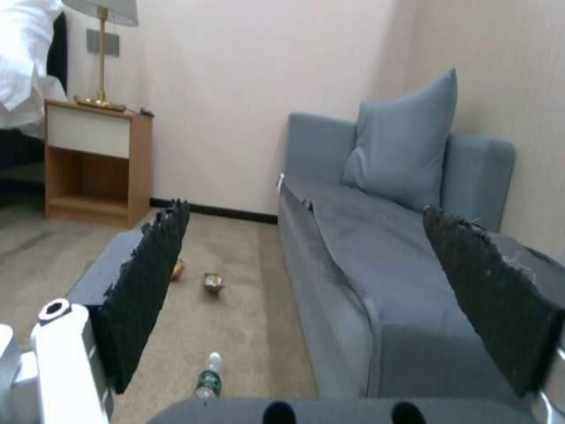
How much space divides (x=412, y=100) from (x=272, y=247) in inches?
36.37

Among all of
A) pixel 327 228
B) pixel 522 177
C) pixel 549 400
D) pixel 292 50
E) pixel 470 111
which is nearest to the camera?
pixel 549 400

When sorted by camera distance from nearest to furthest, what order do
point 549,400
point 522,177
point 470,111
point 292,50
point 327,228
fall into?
point 549,400 < point 327,228 < point 522,177 < point 470,111 < point 292,50

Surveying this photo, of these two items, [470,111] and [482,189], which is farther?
[470,111]

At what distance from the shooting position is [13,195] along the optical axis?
64.25 inches

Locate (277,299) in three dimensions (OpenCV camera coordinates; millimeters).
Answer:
(-19, 260, 1162)

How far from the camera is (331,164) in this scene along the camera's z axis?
1.792 metres

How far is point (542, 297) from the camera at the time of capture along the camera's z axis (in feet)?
0.236

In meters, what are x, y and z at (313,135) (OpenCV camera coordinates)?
(0.198, -0.365, 1.780)

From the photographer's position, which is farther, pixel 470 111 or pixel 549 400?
pixel 470 111

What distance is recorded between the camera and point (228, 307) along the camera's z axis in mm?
1054

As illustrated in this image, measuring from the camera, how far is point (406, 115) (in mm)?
1392

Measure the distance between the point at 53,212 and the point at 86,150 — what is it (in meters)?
0.307

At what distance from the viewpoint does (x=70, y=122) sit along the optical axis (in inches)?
54.08

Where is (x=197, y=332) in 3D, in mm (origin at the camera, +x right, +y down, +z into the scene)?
(-267, 281, 903)

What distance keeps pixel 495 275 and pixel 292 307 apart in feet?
3.537

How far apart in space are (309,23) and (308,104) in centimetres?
37.5

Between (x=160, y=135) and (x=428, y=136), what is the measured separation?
1.538 meters

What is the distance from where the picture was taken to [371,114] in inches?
64.93

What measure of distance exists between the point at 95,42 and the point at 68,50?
15.8 centimetres

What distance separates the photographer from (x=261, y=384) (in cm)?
77.3

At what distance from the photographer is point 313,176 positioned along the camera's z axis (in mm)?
1792

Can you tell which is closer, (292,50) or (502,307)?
(502,307)
